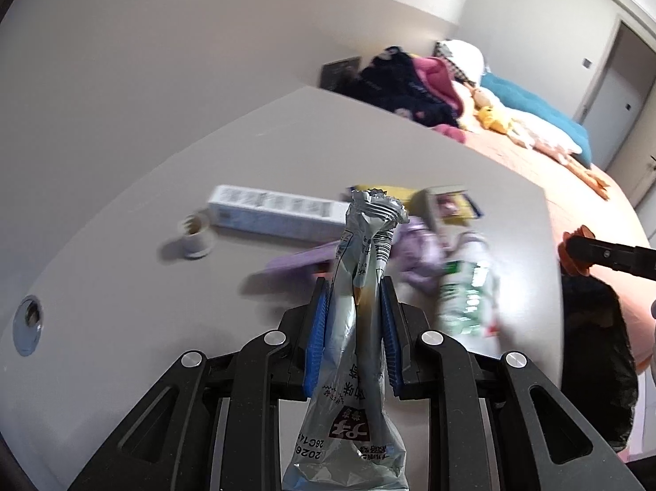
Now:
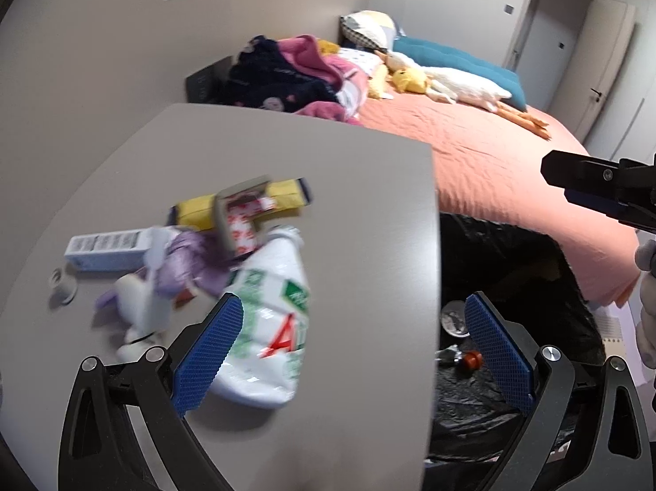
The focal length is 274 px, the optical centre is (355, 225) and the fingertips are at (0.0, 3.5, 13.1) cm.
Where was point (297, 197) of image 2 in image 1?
[468, 210]
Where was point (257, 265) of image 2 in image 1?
[474, 260]
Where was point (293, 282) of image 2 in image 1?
[495, 280]
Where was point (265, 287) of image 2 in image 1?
[486, 280]
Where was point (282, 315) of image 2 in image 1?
[491, 305]
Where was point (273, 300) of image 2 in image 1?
[490, 292]
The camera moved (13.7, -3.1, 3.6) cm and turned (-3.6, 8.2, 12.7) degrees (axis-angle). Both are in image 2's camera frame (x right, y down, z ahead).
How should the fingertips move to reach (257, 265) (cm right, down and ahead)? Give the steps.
Match in image 1: (474, 260)
Lens distortion: too large to triangulate
Depth: about 18.0 cm
Right of the camera: about -6.8 cm
Down from the camera: about 2.8 cm
From the fingertips = (right, down, depth) - fingertips = (-6.8, 2.8, 18.0) - (0.0, 3.5, 13.1) = (-6.8, -0.7, 4.9) cm
If I closed now, would that point be between the fingertips? no
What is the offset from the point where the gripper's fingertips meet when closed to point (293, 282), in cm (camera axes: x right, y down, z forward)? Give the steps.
Match in image 1: (495, 280)
Lens distortion: too large to triangulate
Depth: about 18.6 cm
Right of the camera: about -4.4 cm
Down from the camera: about 4.0 cm
From the fingertips = (right, down, depth) - fingertips = (-4.4, 4.0, 18.6) - (0.0, 3.5, 13.1) = (-4.4, 0.5, 5.5) cm
If I closed now, would that point be between the fingertips? no
